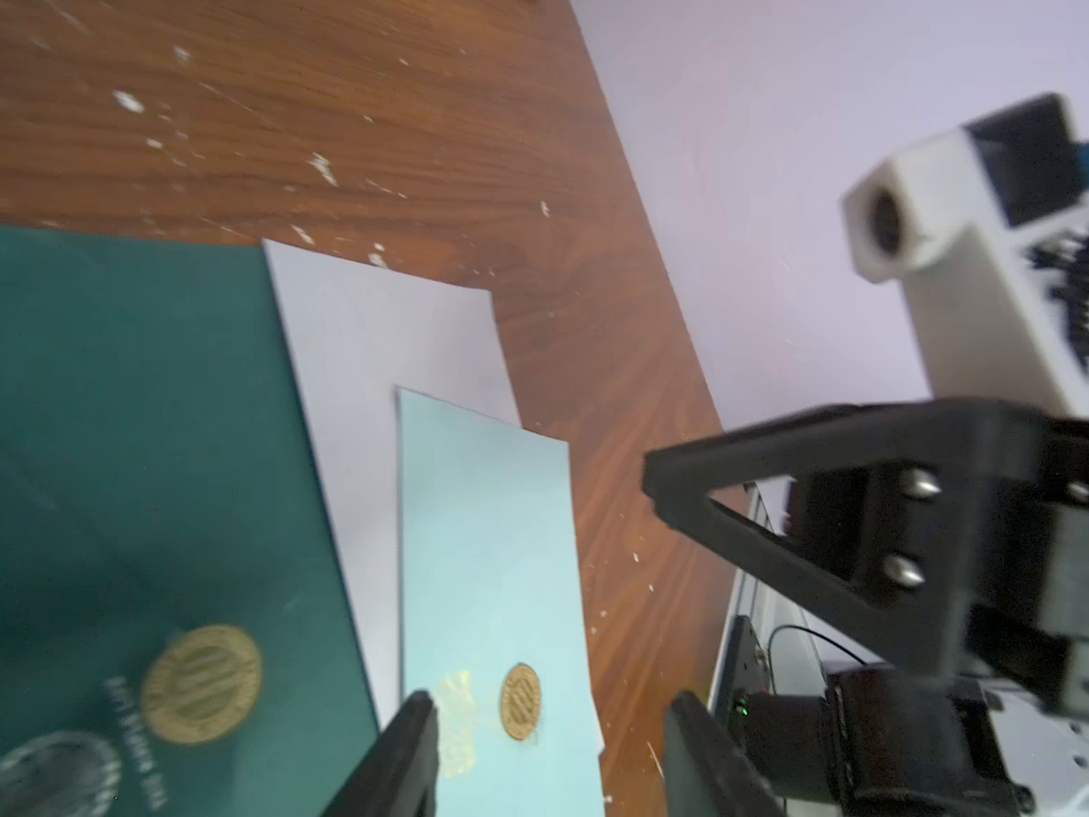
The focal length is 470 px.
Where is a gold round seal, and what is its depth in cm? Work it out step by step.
Position in the image: (201, 686)
Endpoints: (169, 648), (238, 725)
Size in the image = √((238 - 169)² + (725 - 648)²) = 103 px
True size ≈ 2.4 cm
Distance from the camera = focal length × true size / size in the image = 470 × 2.4 / 103 = 11.0 cm
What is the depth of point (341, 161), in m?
0.179
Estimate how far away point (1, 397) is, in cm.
9.6
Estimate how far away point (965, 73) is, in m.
0.379
